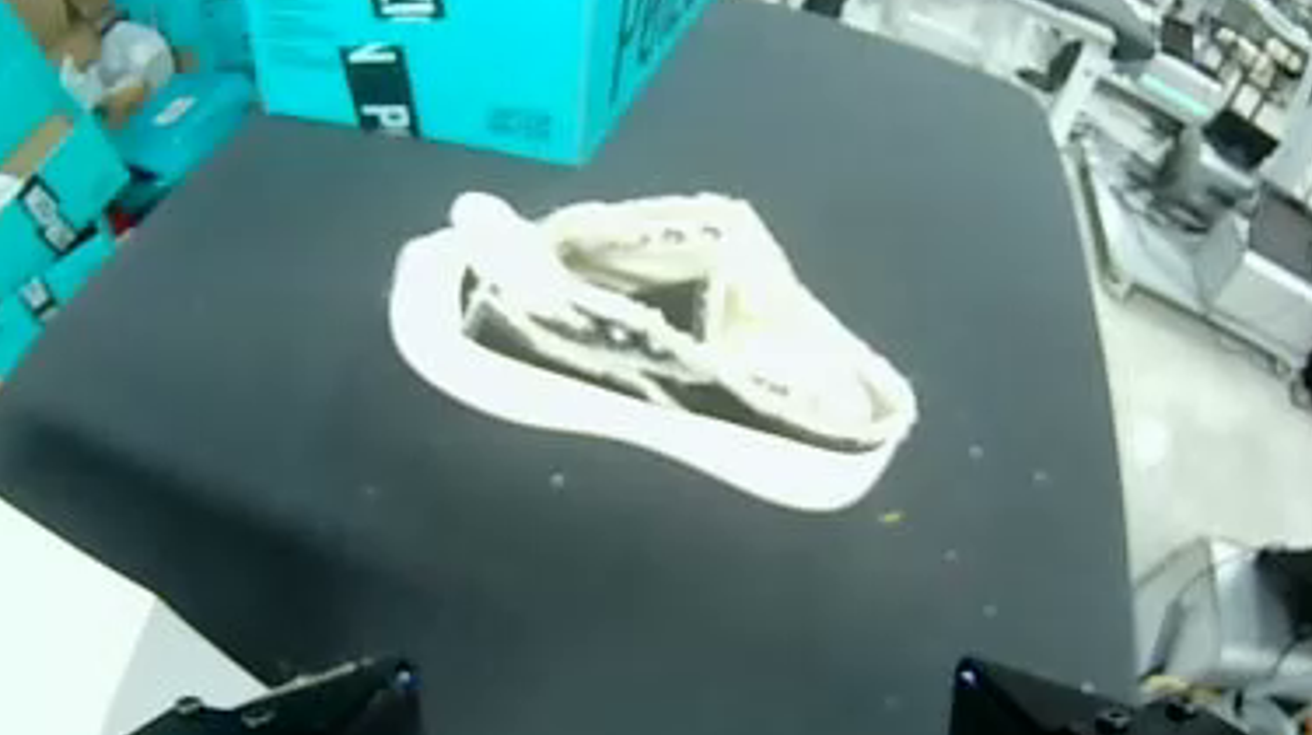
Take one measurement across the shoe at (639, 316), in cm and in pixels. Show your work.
Physical size ≈ 26.1 cm
Endpoints: (413, 245), (914, 402)
Size in pixels = sqrt((914 - 413)^2 + (402 - 245)^2) = 525 px
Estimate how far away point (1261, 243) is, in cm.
148.0
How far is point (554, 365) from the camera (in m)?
0.336
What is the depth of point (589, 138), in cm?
48.3
